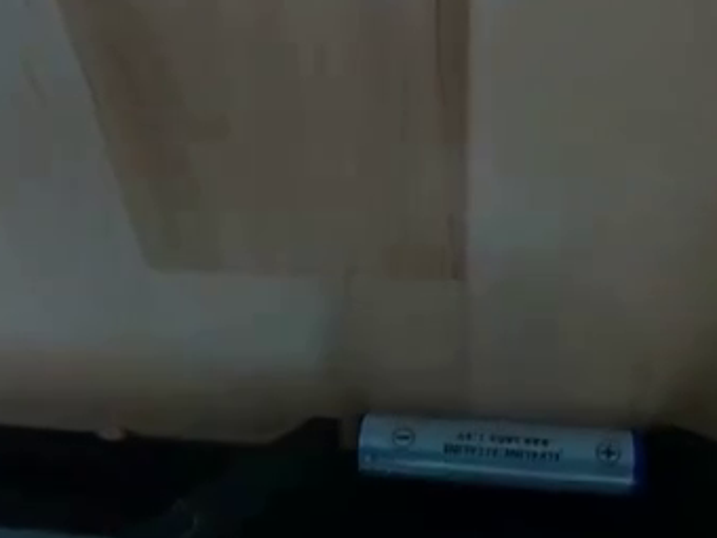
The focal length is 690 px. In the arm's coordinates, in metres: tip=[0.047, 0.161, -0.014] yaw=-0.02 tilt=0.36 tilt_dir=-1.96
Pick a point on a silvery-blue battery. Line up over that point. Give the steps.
Silvery-blue battery: pixel (498, 448)
Going straight down, the gripper lands at: (496, 442)
Offset right in the image ≈ 0.000 m
Offset up in the image ≈ 0.012 m
Image right, in the arm's axes = (cos(yaw), sin(yaw)) = (cos(-0.02), sin(-0.02)) = (1.000, -0.020)
Image up, in the arm's axes = (-sin(yaw), cos(yaw)) = (0.020, 1.000)
Move = offset right · image right + offset up · image up = 0.000 · (1.000, -0.020) + 0.012 · (0.020, 1.000) = (0.000, 0.012) m
Target = tip + move = (0.047, 0.161) + (0.000, 0.012) = (0.047, 0.173) m
Length of the move = √(0.000² + 0.012²) = 0.012 m
Lined up before moving (within 0.02 m)? 0.012 < 0.02, so yes
